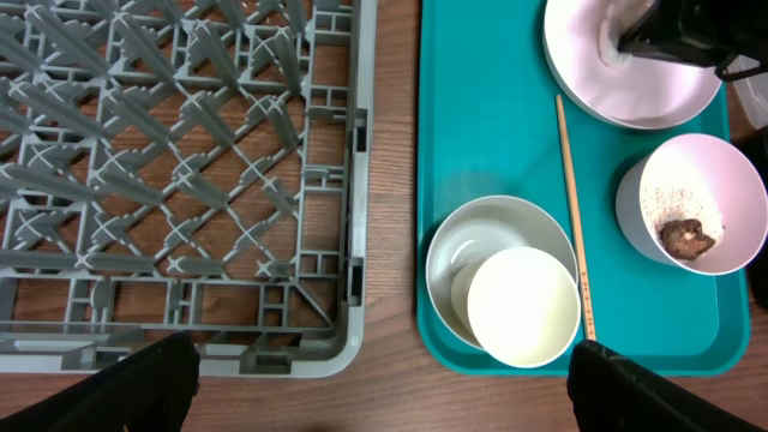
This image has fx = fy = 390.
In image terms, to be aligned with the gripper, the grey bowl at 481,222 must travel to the left.
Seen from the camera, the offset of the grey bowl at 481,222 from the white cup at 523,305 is 0.3 inches to the left, 2.1 inches up and 3.1 inches forward.
